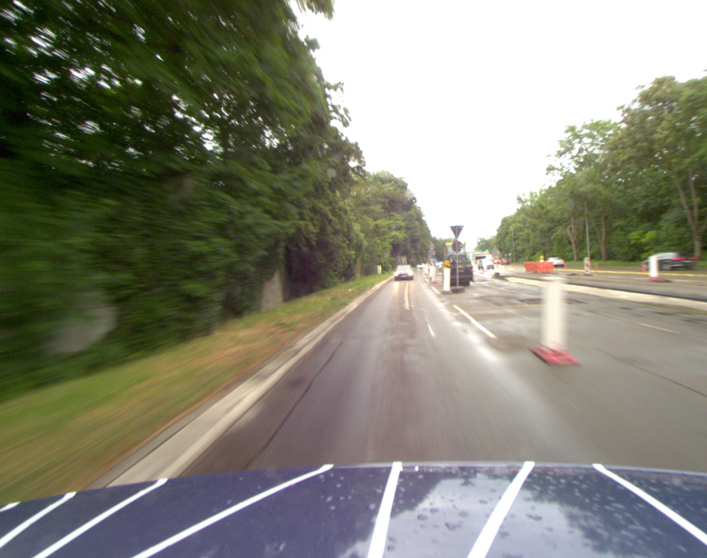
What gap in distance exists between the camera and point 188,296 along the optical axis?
907 cm

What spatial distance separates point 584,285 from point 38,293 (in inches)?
849

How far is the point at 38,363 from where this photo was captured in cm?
803

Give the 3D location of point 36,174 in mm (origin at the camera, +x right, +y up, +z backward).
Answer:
(-6276, 2115, -8640)

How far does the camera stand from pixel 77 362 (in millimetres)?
8925

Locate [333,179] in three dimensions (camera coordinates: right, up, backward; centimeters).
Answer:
(-82, 487, -1913)

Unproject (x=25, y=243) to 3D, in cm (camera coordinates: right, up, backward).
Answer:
(-554, 63, -743)

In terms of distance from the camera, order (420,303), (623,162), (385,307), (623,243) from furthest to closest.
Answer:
(623,243) → (623,162) → (420,303) → (385,307)

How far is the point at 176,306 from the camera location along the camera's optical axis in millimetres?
9955

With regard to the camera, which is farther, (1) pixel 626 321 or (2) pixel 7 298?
(1) pixel 626 321

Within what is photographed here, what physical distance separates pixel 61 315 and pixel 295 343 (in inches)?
166

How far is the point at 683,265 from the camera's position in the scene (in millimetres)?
25962

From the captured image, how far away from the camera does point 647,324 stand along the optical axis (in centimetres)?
894

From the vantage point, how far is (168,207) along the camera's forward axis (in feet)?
31.0

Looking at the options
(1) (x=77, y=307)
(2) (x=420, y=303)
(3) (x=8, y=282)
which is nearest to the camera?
(3) (x=8, y=282)

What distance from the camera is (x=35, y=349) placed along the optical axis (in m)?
7.71

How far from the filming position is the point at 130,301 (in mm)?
9430

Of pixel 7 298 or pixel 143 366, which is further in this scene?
pixel 143 366

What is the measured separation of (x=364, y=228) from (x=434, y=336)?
144 ft

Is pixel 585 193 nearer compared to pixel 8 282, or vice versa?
pixel 8 282

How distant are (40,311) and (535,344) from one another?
8.90 metres

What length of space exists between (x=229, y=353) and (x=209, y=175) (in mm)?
4463

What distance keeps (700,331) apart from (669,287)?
10578mm
